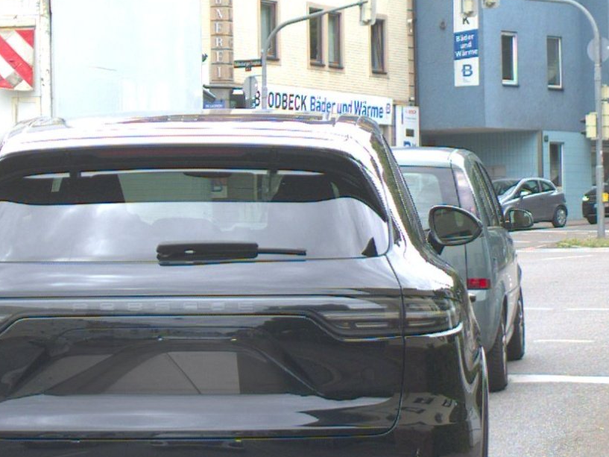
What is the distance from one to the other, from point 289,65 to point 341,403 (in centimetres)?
6254

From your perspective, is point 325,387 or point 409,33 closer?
point 325,387

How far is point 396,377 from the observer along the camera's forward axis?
293 inches

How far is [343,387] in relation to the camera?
7393 millimetres

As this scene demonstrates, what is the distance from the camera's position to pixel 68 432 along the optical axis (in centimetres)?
740

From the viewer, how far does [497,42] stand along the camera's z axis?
76902mm

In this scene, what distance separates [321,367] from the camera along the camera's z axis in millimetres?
7282

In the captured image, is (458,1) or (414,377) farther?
(458,1)

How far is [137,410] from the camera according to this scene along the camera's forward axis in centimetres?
741

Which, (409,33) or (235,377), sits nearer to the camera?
(235,377)

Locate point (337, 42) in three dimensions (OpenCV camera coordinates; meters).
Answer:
(0.96, -5.46, 75.80)

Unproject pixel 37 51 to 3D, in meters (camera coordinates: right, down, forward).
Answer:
(-1.71, -1.13, 16.32)

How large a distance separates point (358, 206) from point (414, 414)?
632 millimetres

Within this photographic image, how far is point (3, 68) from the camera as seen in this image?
53.8ft

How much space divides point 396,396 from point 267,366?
1.33 ft

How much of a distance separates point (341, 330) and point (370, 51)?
219 feet

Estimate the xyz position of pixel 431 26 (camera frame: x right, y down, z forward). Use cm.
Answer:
(384, -607, 7740)

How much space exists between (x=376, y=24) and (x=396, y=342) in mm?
67201

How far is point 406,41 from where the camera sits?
250 ft

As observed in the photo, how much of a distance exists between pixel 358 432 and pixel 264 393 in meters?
0.34

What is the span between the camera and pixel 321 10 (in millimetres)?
71365
